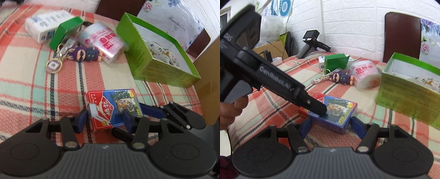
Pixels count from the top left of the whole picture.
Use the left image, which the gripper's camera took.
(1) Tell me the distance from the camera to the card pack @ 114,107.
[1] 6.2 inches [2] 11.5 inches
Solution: [1] 6.2 inches
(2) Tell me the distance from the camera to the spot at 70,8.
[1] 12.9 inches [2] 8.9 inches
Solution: [1] 12.9 inches
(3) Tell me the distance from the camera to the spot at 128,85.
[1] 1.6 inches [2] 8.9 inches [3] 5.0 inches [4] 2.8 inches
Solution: [2] 8.9 inches
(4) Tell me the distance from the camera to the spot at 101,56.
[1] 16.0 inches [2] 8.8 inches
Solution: [2] 8.8 inches
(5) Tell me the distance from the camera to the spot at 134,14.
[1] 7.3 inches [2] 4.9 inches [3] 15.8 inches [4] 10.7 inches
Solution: [3] 15.8 inches
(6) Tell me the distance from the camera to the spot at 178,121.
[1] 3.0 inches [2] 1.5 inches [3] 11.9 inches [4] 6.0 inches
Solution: [4] 6.0 inches
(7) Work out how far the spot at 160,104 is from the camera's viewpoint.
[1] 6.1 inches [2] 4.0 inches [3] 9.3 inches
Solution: [3] 9.3 inches
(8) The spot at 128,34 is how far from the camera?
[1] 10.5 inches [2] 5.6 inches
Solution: [1] 10.5 inches
